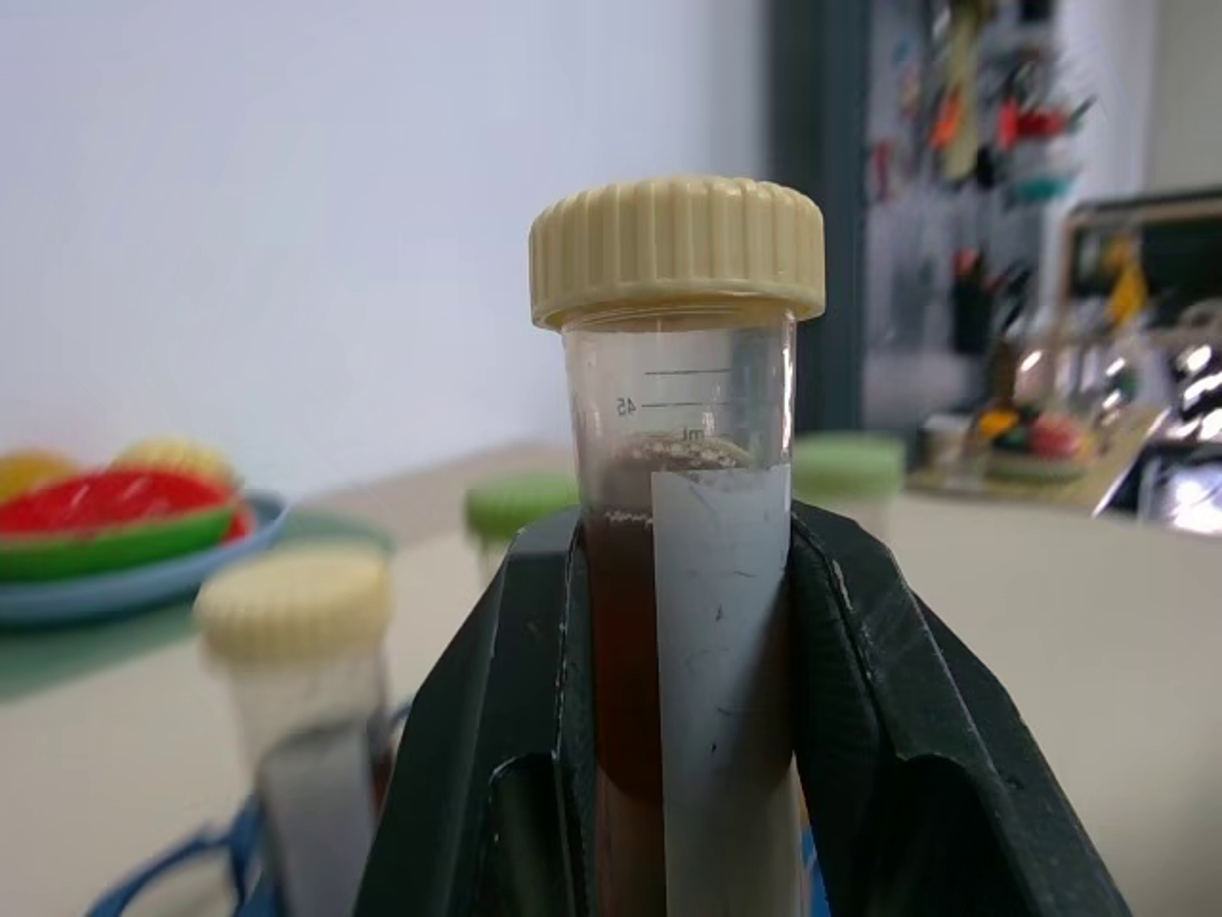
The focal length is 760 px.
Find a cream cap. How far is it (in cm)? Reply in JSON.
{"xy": [625, 243], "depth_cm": 7.3}
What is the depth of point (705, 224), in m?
0.07
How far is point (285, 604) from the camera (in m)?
0.13
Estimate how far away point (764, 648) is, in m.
0.08
